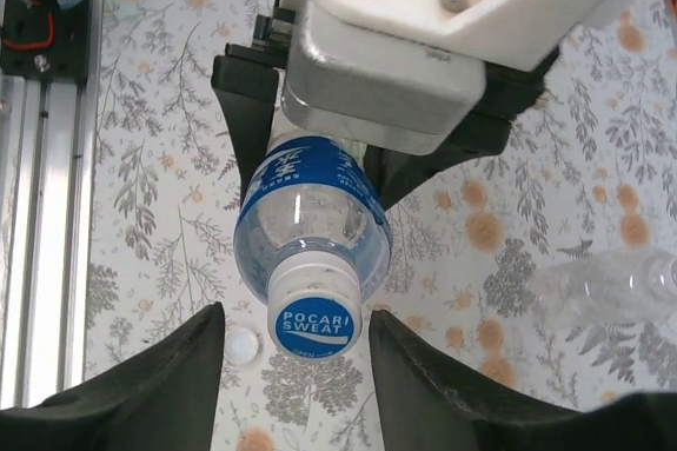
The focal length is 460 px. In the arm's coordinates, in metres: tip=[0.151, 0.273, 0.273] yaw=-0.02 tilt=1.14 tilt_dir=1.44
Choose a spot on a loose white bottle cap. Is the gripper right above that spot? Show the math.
Loose white bottle cap: at (240, 346)
Spot straight below the gripper: (297, 319)
Gap right in the image ≈ 0.008 m (as if seen from straight overhead; perspective puts the point's pixel left of the landing spot)
Gap up in the image ≈ 0.009 m (as if seen from straight overhead; perspective puts the point's pixel below the landing spot)
Image right, in the arm's axes = (cos(yaw), sin(yaw)) = (cos(-0.02), sin(-0.02)) = (1.000, -0.020)
Image up, in the arm's axes = (-sin(yaw), cos(yaw)) = (0.020, 1.000)
Move = gap right × image right + gap up × image up = 0.008 × (1.000, -0.020) + 0.009 × (0.020, 1.000) = (0.008, 0.009) m
New position = tip + move = (0.151, 0.273) + (0.008, 0.009) = (0.159, 0.282) m
Distance to move = √(0.008² + 0.009²) = 0.012 m
Lined up (within 0.02 m)? 0.012 < 0.02, so yes
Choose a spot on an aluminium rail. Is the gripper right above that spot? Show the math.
Aluminium rail: at (30, 214)
Spot straight below the gripper: (297, 319)
Gap right in the image ≈ -0.173 m
Gap up in the image ≈ 0.114 m
Image right, in the arm's axes = (cos(yaw), sin(yaw)) = (cos(-0.02), sin(-0.02)) = (1.000, -0.020)
Image up, in the arm's axes = (-sin(yaw), cos(yaw)) = (0.020, 1.000)
Move = gap right × image right + gap up × image up = -0.173 × (1.000, -0.020) + 0.114 × (0.020, 1.000) = (-0.171, 0.117) m
New position = tip + move = (0.151, 0.273) + (-0.171, 0.117) = (-0.020, 0.390) m
Distance to move = √((-0.171)² + 0.117²) = 0.207 m
Lined up (within 0.02 m)? 0.207 ≥ 0.02, so no
